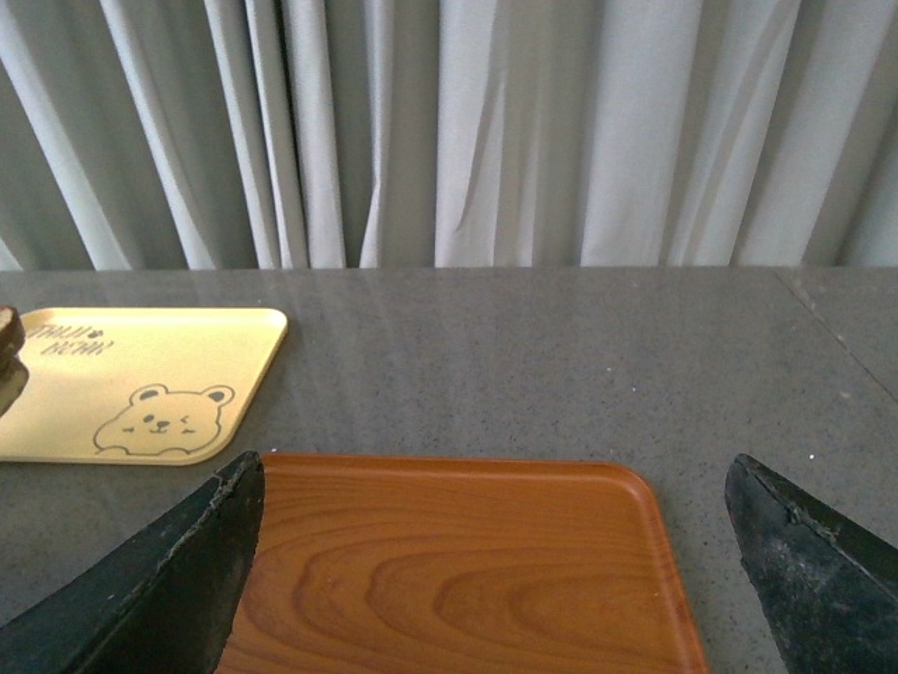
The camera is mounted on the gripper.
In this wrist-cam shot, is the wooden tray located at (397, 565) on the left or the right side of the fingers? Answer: left
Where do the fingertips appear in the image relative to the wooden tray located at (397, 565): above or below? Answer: above
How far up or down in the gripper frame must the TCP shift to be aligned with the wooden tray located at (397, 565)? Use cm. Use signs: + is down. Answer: +22.6
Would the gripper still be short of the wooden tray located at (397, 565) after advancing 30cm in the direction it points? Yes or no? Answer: no
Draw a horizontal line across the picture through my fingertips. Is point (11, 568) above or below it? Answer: below
